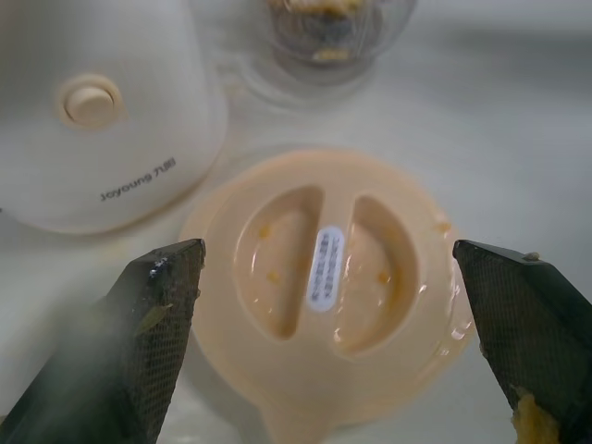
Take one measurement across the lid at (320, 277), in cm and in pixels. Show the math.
Actual size ≈ 12.4 cm
Opposite edges: (263, 162), (388, 412)
Size in the image = √((388 - 263)² + (412 - 162)²) = 280 px
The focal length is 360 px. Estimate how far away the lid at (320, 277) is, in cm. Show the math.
Distance from the camera = focal length × actual size / size in the image = 360 × 12.4 / 280 = 15.9 cm
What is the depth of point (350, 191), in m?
0.17
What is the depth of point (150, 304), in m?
0.07
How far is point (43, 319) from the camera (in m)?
0.17
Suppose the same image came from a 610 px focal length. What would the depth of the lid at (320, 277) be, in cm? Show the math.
Distance from the camera = focal length × actual size / size in the image = 610 × 12.4 / 280 = 27.0 cm
